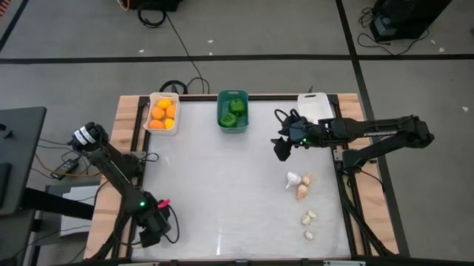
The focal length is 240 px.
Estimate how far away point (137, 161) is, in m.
0.930
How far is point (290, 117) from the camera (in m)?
0.769
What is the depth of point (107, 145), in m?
0.693
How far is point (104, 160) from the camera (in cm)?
65.6
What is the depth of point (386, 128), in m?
0.661
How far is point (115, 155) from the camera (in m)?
0.814
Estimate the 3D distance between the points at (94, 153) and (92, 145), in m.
0.065
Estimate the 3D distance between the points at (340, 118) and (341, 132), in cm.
4.5
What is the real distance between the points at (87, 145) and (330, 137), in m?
0.710
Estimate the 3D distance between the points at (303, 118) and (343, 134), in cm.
19.5
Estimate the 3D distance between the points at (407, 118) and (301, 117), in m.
0.309
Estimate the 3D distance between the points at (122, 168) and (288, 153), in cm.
61.1
